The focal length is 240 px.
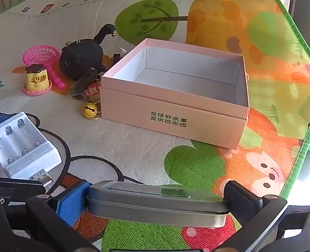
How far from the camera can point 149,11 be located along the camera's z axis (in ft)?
1.75

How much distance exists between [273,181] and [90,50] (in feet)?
1.25

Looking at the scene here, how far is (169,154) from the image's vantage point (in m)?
0.30

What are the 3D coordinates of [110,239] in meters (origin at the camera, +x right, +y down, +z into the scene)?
(-0.041, 0.104, 0.200)

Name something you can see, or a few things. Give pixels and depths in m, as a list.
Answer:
- flat metal tin (153, 208): 0.121 m
- open pink box (172, 115): 0.314 m
- gold bell (88, 110): 0.343 m
- black plush toy (81, 57): 0.416 m
- yellow toy (37, 79): 0.390 m
- pink basket scoop (39, 55): 0.483 m

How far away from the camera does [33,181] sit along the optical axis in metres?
0.15

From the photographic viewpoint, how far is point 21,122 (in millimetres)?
213

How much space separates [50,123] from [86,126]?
0.181 ft

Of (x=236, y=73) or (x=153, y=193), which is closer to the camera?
(x=153, y=193)

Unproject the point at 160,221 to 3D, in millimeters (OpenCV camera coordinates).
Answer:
(3, 51, 121)

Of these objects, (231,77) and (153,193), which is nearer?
(153,193)

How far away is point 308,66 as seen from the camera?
442 millimetres

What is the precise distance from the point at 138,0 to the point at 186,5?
13.2cm

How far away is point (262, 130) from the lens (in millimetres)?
368

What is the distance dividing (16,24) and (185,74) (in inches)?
25.24

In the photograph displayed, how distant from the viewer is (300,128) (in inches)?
14.65

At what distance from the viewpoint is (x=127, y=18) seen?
0.55 m

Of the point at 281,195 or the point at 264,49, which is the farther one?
the point at 264,49
